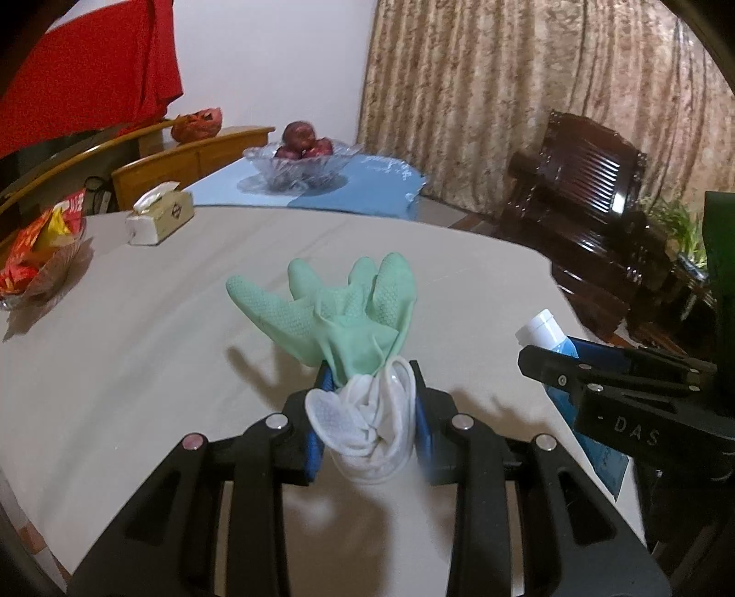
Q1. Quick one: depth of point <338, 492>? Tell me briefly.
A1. 15.3 centimetres or so.

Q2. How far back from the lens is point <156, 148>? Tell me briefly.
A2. 89.8 centimetres.

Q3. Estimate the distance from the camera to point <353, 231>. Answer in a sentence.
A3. The depth is 42.7 centimetres.

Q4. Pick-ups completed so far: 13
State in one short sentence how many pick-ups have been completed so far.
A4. So far, 13 pick-ups have been completed.

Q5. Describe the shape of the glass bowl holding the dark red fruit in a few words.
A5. Round and open-topped

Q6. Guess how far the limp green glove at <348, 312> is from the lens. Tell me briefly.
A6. About 13.9 centimetres from the camera.

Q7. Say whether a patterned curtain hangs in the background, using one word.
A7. Yes

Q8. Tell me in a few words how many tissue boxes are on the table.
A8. One tissue box

